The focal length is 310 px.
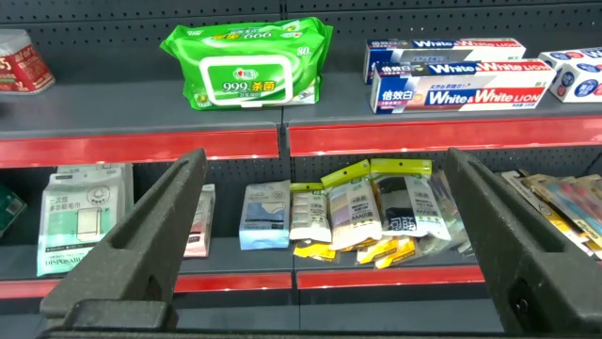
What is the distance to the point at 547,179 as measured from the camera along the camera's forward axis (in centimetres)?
90.5

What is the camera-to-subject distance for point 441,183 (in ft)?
2.689

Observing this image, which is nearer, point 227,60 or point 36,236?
point 227,60

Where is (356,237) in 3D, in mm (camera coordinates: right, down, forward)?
(136, 155, 712)

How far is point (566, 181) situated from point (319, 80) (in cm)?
91.0

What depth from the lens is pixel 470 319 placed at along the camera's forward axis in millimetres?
946

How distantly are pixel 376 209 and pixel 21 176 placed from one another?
0.960 m

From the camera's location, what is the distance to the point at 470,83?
1.323 ft

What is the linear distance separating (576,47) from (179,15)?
2.490 ft

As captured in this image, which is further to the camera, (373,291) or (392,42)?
(373,291)

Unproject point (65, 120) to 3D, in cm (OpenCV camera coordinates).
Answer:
(-33.4, -7.2, 44.6)

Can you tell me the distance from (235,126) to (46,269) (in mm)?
643

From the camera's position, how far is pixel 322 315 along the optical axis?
0.974m

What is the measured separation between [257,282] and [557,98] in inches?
26.28

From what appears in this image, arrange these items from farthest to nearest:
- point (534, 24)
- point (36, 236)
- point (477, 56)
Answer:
point (36, 236) → point (534, 24) → point (477, 56)

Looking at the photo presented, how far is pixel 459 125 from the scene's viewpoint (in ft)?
1.385

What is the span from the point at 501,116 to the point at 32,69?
0.711 m

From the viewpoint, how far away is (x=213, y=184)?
0.893 m

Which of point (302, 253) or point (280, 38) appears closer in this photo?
point (280, 38)

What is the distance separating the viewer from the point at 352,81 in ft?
1.645

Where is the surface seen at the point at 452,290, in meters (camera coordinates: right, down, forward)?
(0.503, 0.390, 1.000)

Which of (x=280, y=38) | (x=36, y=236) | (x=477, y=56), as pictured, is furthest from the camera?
(x=36, y=236)

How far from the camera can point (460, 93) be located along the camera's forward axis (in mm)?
412
